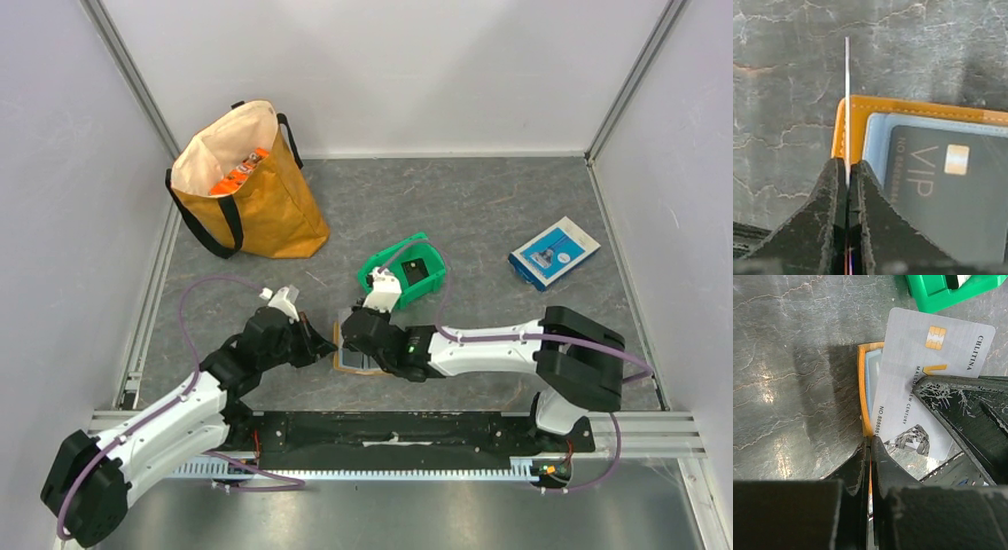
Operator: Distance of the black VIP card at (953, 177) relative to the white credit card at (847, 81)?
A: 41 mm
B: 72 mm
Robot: B: 72 mm
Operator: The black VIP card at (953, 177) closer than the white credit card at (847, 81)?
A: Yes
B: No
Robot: A: Yes
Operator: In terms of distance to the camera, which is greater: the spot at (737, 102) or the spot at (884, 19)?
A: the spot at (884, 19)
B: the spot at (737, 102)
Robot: B: the spot at (737, 102)
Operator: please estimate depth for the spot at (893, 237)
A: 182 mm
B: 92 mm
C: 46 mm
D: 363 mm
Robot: B: 92 mm
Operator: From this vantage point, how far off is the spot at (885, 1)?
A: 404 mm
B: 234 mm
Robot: B: 234 mm
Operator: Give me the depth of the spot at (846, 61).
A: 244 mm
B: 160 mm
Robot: A: 244 mm
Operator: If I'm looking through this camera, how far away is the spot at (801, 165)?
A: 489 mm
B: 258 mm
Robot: B: 258 mm
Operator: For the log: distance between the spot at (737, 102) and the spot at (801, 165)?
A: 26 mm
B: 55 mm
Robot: B: 55 mm
